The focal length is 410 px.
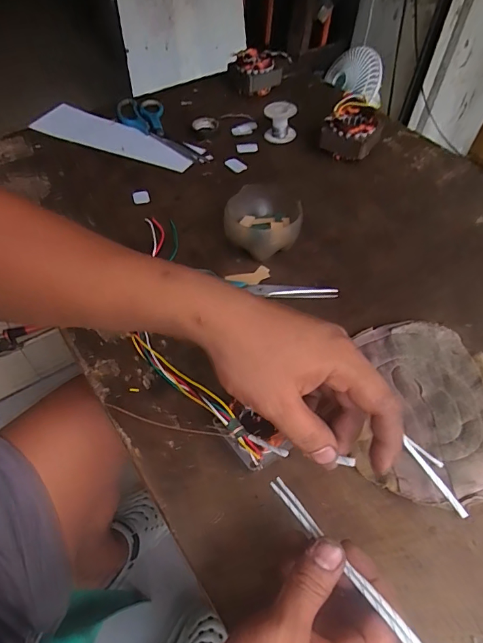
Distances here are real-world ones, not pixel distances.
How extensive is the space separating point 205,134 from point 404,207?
34.5 cm

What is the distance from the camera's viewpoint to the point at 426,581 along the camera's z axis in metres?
0.310

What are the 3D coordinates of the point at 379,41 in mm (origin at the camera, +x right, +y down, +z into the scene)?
(442, -895, 1441)

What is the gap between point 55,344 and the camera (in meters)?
1.064

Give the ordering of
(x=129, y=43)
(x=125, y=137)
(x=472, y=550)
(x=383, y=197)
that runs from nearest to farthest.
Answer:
(x=472, y=550)
(x=383, y=197)
(x=125, y=137)
(x=129, y=43)

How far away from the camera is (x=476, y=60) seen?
1435 mm

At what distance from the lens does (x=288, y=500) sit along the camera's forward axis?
28.8cm

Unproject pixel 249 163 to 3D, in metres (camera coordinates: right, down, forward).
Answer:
(0.010, -0.239, 0.660)

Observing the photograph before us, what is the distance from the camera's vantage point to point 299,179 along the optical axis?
63.3 centimetres

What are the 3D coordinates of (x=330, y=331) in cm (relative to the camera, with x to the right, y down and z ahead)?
(5.3, 0.7, 25.4)

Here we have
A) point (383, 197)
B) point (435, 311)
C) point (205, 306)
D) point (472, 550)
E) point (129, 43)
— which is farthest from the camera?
point (129, 43)

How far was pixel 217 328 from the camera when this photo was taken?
250mm

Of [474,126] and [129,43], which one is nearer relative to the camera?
[129,43]

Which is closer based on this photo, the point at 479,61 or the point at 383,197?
the point at 383,197

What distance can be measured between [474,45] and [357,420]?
61.08 inches

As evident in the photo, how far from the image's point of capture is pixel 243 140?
2.331 ft

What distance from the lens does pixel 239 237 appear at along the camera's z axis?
0.521 m

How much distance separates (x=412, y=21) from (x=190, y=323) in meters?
1.506

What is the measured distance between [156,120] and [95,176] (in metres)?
0.170

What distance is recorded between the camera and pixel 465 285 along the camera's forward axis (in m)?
0.509

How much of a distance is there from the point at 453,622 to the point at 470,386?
0.207 m

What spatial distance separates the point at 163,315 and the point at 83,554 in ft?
2.257

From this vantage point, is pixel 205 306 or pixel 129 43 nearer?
pixel 205 306
